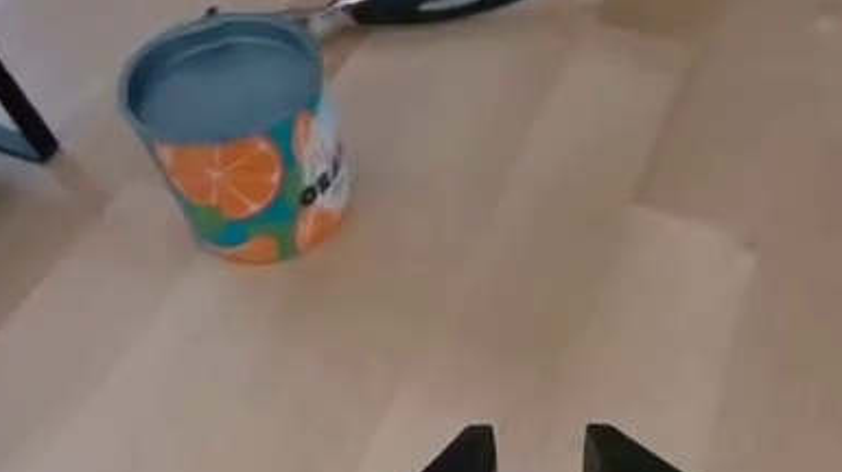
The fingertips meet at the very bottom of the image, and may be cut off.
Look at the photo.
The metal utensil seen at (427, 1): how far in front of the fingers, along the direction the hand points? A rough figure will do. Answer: Roughly 25 cm ahead of the tips.
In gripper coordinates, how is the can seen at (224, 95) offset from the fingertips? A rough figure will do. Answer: Go 9 cm left, 5 cm up and 15 cm forward.
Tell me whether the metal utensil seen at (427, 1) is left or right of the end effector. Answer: Easy: left.
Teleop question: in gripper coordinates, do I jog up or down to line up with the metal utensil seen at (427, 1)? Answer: The gripper should go up.
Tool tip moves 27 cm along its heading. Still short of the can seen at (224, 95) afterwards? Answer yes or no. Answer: No
